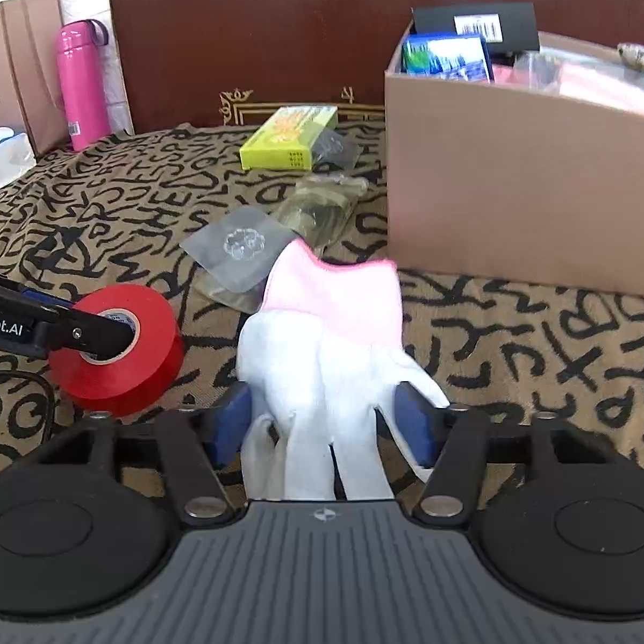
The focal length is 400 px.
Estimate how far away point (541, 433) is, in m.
0.08
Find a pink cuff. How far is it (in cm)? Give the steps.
Pixel: (340, 297)
Endpoints: (269, 276), (401, 308)
Size in the image = sqrt((401 - 269)**2 + (308 - 276)**2) = 136 px
True size ~ 6.9 cm
Depth = focal length * true size / size in the image = 400 * 6.9 / 136 = 20.3 cm
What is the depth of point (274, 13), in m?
0.38
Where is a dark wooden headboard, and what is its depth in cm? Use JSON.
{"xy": [286, 26], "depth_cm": 38.5}
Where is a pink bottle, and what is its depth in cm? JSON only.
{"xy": [78, 79], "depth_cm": 42.9}
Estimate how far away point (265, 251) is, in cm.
22.3
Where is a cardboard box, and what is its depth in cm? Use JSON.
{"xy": [555, 181], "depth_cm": 17.3}
